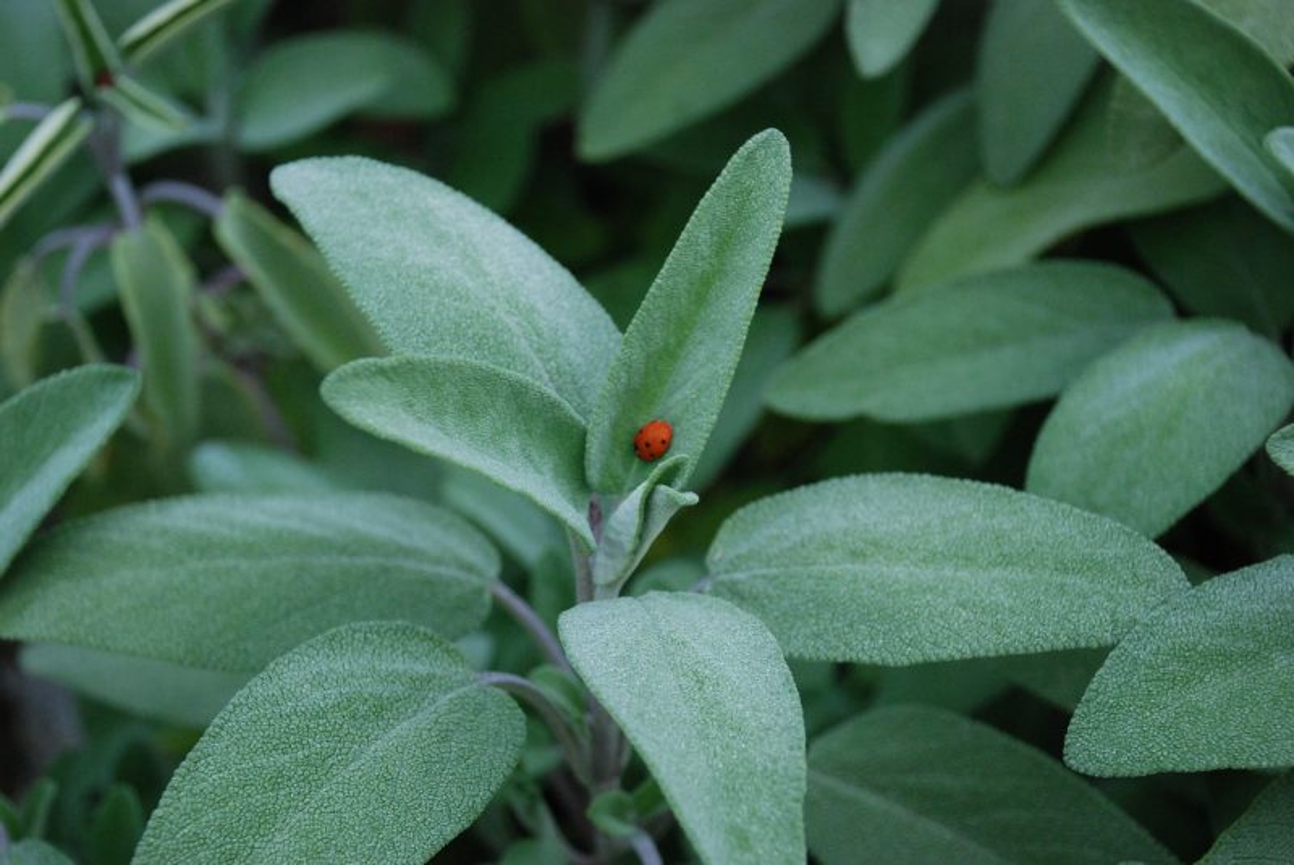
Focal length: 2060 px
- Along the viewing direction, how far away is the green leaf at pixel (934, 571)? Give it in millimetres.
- 280 mm
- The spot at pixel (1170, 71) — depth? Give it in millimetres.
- 311 mm
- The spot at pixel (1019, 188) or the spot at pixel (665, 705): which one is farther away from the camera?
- the spot at pixel (1019, 188)
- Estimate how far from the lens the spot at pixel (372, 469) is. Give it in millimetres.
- 410 mm
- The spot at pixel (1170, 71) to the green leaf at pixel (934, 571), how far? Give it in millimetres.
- 89 mm
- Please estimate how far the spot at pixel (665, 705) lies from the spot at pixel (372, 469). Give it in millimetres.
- 169 mm
